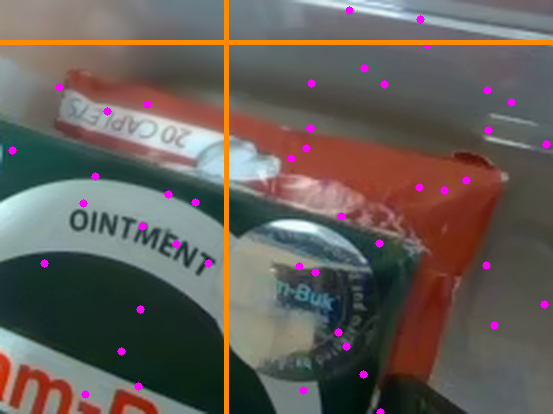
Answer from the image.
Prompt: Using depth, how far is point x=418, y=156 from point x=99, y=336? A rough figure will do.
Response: 2 in

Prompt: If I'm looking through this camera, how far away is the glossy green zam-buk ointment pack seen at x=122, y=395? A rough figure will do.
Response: 4 in

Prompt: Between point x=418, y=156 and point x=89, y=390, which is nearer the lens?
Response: point x=89, y=390

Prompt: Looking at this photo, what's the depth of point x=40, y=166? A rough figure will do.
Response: 4 in

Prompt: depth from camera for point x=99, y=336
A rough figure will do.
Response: 4 in

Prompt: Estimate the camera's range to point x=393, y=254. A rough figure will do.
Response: 4 in

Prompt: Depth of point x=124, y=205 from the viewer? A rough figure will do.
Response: 4 in

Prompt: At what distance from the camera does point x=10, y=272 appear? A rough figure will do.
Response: 4 in

